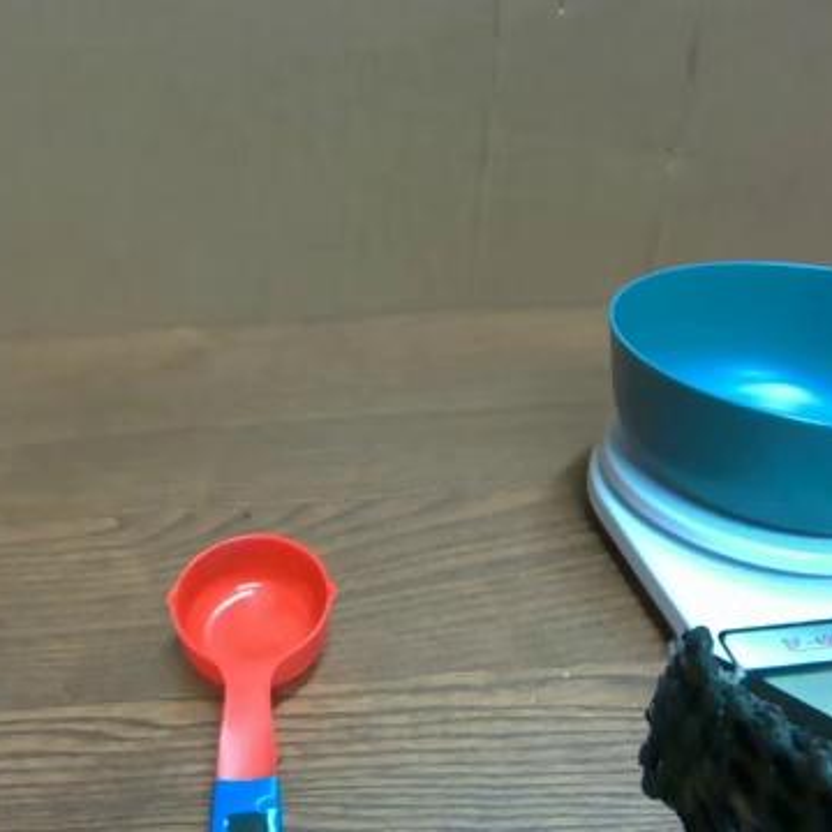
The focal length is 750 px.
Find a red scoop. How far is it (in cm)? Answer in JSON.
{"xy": [253, 590], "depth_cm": 32.7}
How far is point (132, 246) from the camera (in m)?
0.580
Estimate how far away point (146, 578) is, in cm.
35.6
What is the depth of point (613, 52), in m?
0.525
